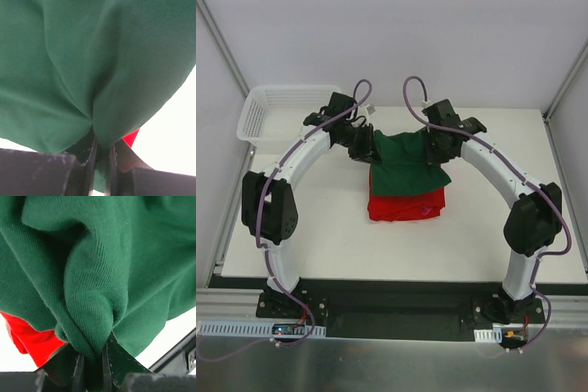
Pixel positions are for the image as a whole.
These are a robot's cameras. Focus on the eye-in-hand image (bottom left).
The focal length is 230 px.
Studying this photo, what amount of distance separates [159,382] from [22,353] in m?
0.287

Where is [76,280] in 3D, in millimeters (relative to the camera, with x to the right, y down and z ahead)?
(-8, -5, 88)

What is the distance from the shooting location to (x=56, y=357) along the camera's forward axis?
0.091 m

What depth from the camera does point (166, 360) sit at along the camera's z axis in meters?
0.526

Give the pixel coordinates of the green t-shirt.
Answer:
(155, 228)

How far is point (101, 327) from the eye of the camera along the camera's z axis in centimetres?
9.8

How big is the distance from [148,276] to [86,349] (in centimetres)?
9.6

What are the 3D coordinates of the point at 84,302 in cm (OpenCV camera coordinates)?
(-0.5, 0.4, 9.1)

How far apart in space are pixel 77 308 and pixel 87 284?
11mm

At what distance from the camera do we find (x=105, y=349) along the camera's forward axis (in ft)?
0.329

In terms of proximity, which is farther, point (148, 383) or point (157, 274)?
point (157, 274)

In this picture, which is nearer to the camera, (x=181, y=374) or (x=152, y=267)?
(x=152, y=267)

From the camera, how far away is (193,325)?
1.796 ft

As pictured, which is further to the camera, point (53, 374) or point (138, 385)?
point (53, 374)

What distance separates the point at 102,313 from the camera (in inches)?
3.79

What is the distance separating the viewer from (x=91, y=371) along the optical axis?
10.3 cm

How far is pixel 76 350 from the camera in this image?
99 millimetres
